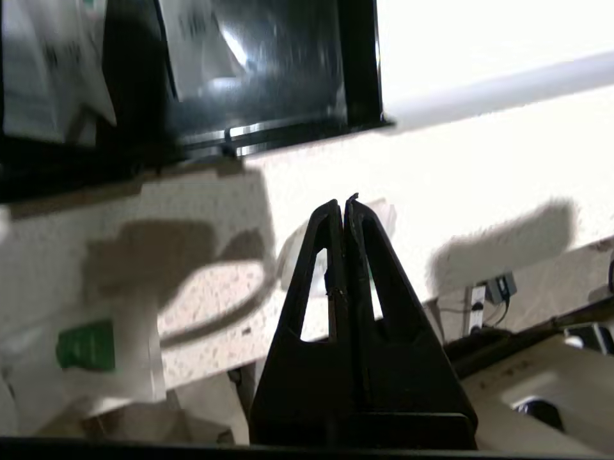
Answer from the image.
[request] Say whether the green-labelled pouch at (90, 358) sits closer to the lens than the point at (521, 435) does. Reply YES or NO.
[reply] YES.
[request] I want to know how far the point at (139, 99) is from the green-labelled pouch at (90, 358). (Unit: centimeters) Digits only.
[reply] 14.0
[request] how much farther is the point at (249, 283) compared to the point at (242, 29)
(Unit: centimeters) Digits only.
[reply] 5.2
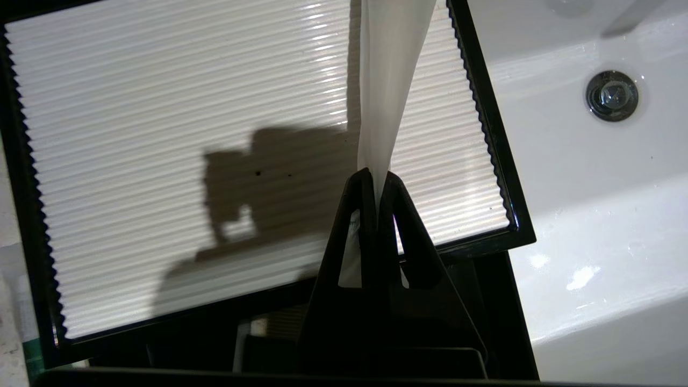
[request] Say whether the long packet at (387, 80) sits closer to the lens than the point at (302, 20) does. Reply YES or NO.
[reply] YES.
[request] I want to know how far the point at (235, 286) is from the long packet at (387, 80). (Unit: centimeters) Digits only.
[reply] 11.4
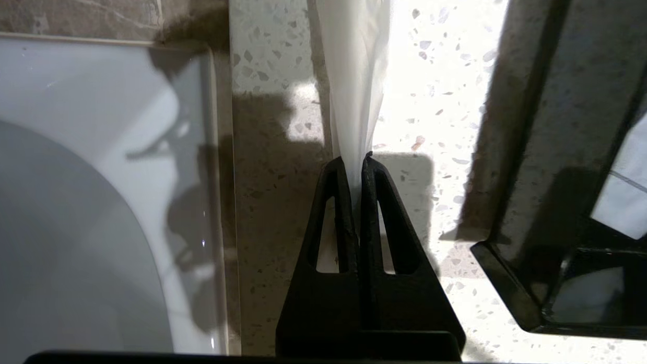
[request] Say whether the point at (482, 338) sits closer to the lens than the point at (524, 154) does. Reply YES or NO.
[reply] NO.
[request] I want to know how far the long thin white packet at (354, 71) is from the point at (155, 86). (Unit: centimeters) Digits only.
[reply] 30.4
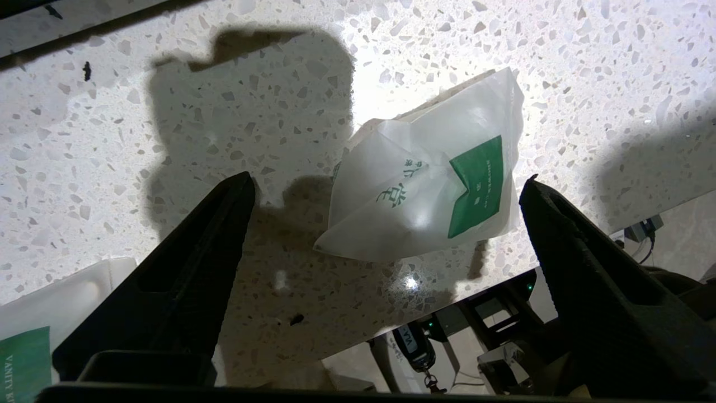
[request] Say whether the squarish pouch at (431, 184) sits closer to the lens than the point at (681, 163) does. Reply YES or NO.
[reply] YES.
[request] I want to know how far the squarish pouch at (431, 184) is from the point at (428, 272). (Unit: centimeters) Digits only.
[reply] 5.6
